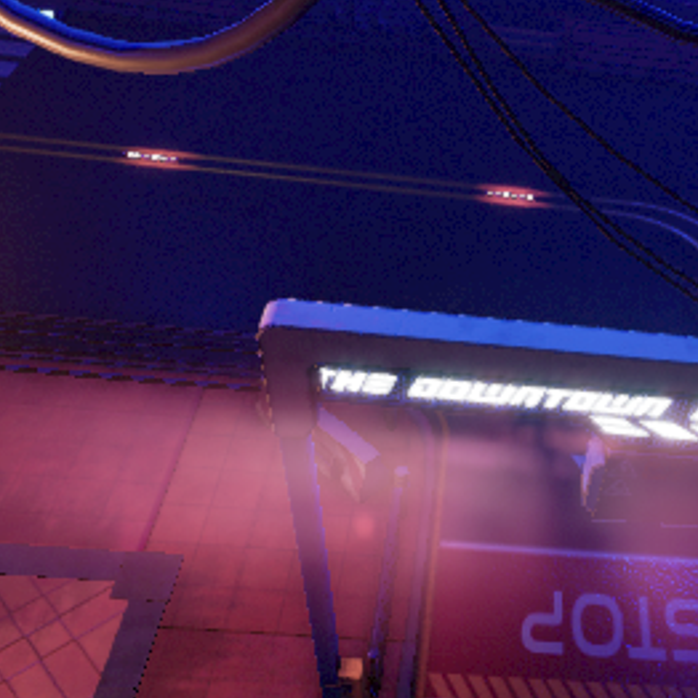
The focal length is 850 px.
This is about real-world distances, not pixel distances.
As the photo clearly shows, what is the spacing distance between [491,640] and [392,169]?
1234 centimetres

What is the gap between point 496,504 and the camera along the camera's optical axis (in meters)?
13.4

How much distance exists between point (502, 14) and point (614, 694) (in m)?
19.7

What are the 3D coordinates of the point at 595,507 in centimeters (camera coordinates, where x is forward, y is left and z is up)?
(611, -185, -119)

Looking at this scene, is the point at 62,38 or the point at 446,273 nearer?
the point at 62,38

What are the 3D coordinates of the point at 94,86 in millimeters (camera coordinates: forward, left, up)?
(23497, 5761, 6171)

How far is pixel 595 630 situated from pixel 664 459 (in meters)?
6.97

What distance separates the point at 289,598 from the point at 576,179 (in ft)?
42.1

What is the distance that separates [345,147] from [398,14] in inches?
241

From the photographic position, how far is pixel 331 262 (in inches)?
717

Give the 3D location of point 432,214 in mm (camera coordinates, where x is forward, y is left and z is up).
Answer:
(19401, -1998, 2918)

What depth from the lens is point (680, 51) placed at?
25093mm

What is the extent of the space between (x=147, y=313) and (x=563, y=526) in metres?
8.75

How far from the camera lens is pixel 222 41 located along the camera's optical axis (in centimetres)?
647

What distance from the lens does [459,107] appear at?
22.9 m

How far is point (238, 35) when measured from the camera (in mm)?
6409

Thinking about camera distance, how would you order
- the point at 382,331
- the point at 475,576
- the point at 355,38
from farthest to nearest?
the point at 355,38 > the point at 475,576 > the point at 382,331

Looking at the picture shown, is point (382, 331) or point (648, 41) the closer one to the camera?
point (382, 331)

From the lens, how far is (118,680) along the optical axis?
11.5 meters

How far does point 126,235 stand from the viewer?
62.3ft

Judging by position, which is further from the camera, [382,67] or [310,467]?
[382,67]

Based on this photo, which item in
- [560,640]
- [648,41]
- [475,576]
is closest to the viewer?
[560,640]

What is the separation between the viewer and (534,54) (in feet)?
79.9
